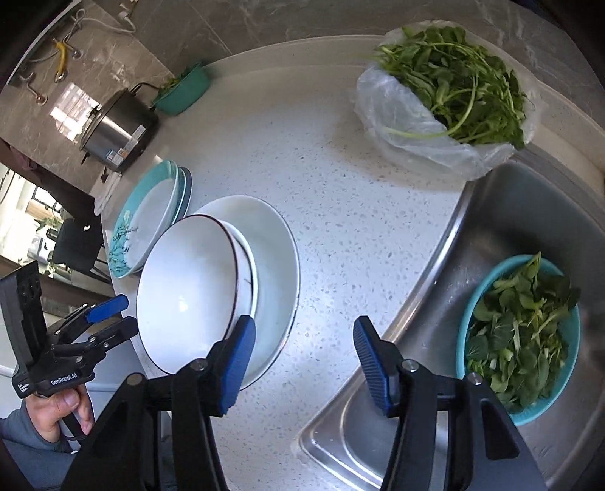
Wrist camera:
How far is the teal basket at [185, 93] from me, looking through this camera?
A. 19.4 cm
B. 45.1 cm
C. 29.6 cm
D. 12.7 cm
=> B
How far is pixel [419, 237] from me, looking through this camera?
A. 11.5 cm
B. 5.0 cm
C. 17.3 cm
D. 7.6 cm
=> C
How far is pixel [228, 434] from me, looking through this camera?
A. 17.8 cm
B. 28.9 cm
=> A
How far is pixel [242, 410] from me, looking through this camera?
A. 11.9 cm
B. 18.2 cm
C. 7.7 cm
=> B
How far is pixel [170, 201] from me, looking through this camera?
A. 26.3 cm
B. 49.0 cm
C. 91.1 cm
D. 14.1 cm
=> A
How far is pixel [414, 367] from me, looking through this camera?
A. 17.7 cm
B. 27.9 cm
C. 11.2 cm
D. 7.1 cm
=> D
